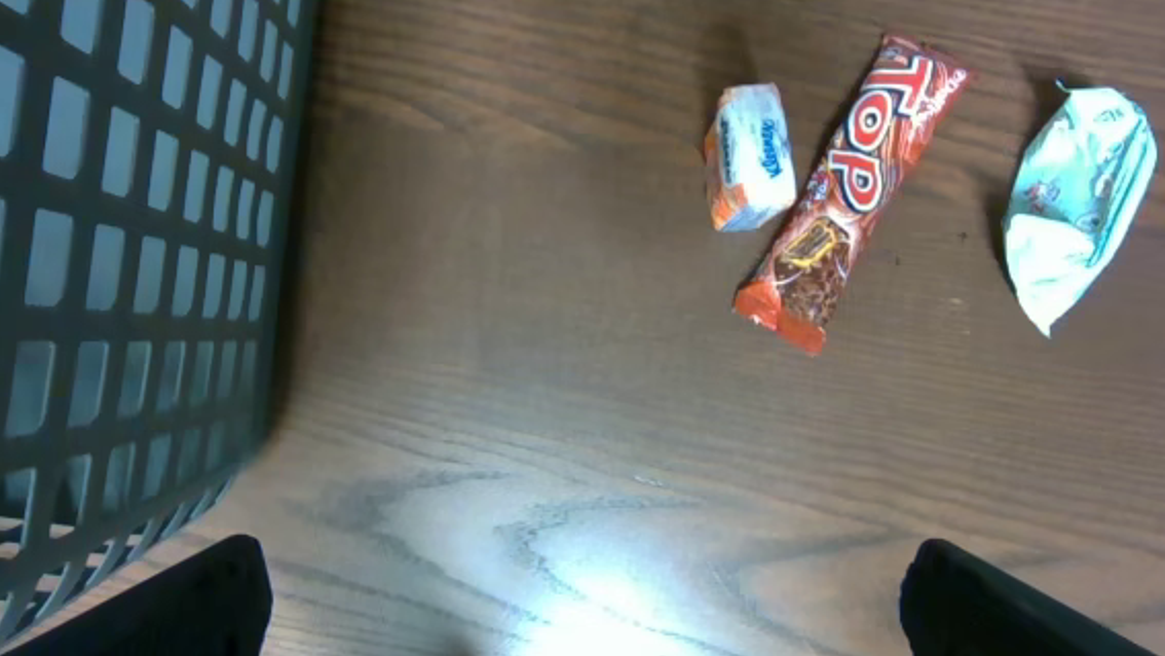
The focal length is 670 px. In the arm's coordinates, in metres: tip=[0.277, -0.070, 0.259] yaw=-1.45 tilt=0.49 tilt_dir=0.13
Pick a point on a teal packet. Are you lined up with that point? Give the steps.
Teal packet: at (1090, 157)
Going straight down, the gripper lands at: (583, 422)
Offset right in the picture: about 0.244 m
Offset up in the picture: about 0.132 m
Picture right, in the arm's axes = (cos(yaw), sin(yaw)) = (cos(-1.45), sin(-1.45)) = (0.121, -0.993)
Picture up, in the arm's axes = (-sin(yaw), cos(yaw)) = (0.993, 0.121)
Move = offset right * picture right + offset up * picture up = 0.244 * (0.121, -0.993) + 0.132 * (0.993, 0.121) = (0.161, -0.226) m
New position = tip + move = (0.277, -0.070) + (0.161, -0.226) = (0.438, -0.296) m
Length of the move = sqrt(0.161^2 + (-0.226)^2) = 0.277 m
Lined up (within 0.02 m)? 0.277 >= 0.02, so no
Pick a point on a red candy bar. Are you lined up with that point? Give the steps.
Red candy bar: at (787, 297)
Going straight down, the gripper lands at: (583, 422)
Offset right in the picture: about 0.105 m
Offset up in the picture: about 0.066 m
Picture right, in the arm's axes = (cos(yaw), sin(yaw)) = (cos(-1.45), sin(-1.45)) = (0.121, -0.993)
Picture up, in the arm's axes = (-sin(yaw), cos(yaw)) = (0.993, 0.121)
Move = offset right * picture right + offset up * picture up = 0.105 * (0.121, -0.993) + 0.066 * (0.993, 0.121) = (0.078, -0.096) m
New position = tip + move = (0.277, -0.070) + (0.078, -0.096) = (0.355, -0.166) m
Length of the move = sqrt(0.078^2 + (-0.096)^2) = 0.124 m
Lined up (within 0.02 m)? 0.124 >= 0.02, so no
